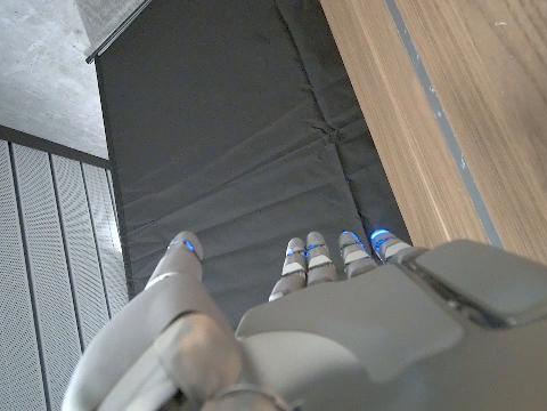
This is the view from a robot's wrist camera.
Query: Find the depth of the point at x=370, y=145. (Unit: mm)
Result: Around 612 millimetres.
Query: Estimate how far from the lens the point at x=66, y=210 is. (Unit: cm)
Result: The camera is 137.1 centimetres from the point at x=66, y=210.
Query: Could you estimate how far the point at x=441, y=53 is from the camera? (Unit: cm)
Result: 23.9 centimetres.
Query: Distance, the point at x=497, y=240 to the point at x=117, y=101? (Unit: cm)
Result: They're about 115.8 centimetres apart.
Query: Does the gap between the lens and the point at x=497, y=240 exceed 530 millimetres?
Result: no
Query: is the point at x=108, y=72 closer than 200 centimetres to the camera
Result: yes
